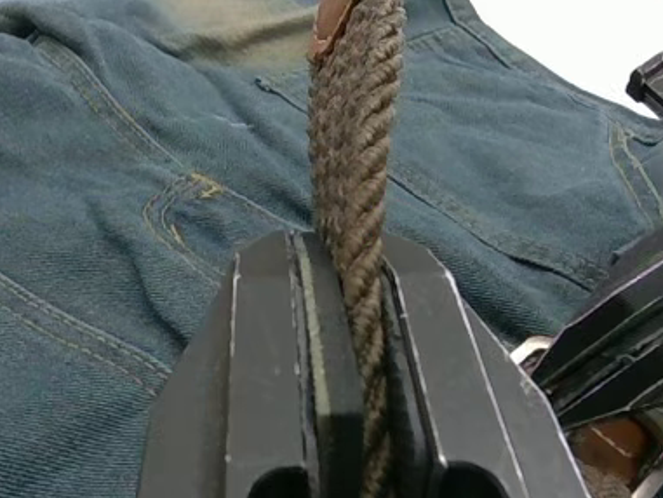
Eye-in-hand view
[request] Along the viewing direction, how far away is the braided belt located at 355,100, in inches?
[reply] 3in
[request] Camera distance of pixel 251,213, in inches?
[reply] 10in
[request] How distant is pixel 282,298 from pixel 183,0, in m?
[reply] 0.42m
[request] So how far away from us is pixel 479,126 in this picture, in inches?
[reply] 14in
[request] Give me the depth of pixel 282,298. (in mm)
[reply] 70mm
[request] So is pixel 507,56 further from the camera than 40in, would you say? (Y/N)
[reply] N
